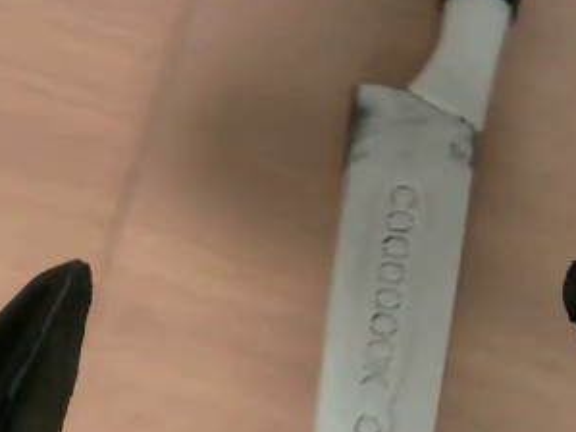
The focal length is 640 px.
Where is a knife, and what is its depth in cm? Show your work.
Location: (418, 122)
Endpoints: (340, 228), (459, 253)
Size in pixels = √((459 − 340)² + (253 − 228)²) = 122 px
Real size ≈ 4.5 cm
Distance from the camera = focal length × real size ÷ size in pixels = 640 × 4.5 ÷ 122 = 23.6 cm
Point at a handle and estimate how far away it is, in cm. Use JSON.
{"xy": [457, 74], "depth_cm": 23.8}
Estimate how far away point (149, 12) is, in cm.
26.1
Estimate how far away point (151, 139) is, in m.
0.254
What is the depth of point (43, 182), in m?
0.252
